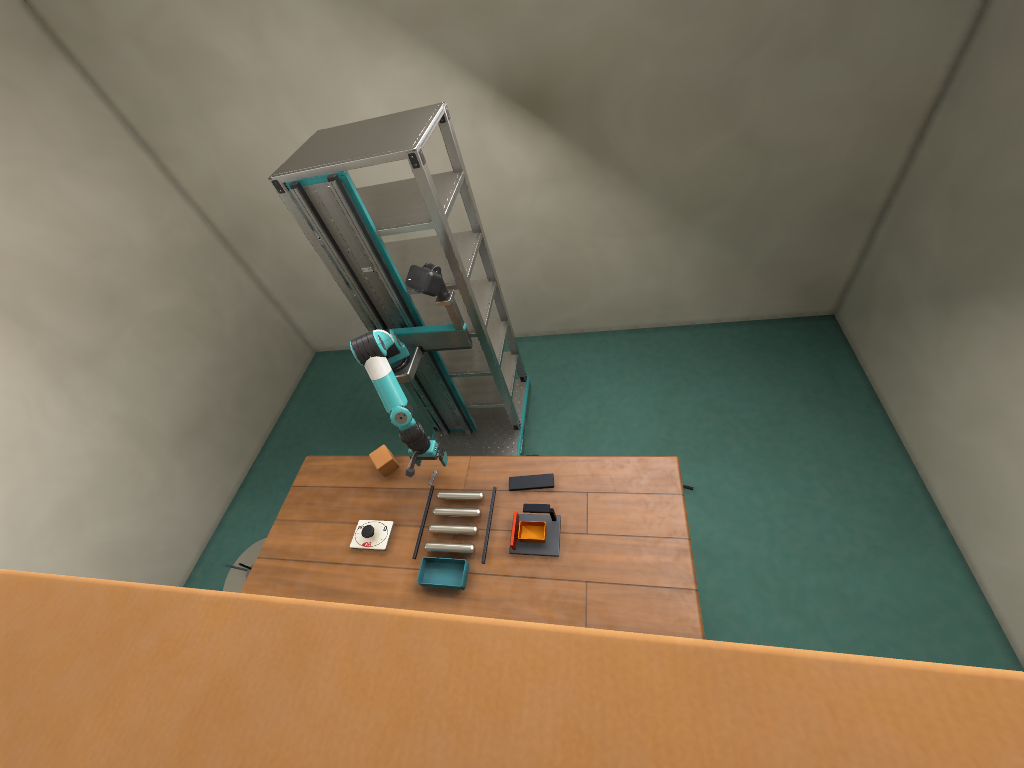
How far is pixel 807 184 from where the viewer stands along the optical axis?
78.47 inches

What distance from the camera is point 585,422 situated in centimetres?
245.1

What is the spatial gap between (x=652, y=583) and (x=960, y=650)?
1.324 m

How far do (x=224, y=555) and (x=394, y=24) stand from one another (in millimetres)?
2853

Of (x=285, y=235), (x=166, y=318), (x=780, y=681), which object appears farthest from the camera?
(x=285, y=235)

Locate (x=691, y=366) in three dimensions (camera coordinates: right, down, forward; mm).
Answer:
(1106, -108, 2540)

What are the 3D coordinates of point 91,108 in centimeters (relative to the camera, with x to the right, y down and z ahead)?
(-206.1, -135.0, 202.1)

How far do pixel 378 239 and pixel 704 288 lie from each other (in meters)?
1.963

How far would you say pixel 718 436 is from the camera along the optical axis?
221.3cm

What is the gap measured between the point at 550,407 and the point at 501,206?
47.34 inches

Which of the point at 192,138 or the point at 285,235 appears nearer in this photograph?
the point at 192,138

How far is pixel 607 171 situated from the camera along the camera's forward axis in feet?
6.753

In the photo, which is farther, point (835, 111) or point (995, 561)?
point (835, 111)

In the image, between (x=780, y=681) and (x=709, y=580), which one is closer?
(x=780, y=681)

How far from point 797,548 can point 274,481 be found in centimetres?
293.1

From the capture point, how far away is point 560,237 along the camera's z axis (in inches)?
93.38

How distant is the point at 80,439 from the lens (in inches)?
75.77

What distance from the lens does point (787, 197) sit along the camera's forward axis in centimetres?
205.1

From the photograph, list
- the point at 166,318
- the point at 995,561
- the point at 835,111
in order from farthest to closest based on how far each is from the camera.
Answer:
the point at 166,318 → the point at 835,111 → the point at 995,561

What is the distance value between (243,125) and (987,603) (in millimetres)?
3859

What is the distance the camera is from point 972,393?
158.6 cm

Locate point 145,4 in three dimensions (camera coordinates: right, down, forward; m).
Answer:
(-1.562, -1.617, 1.757)

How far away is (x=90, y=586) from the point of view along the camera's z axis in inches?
21.75
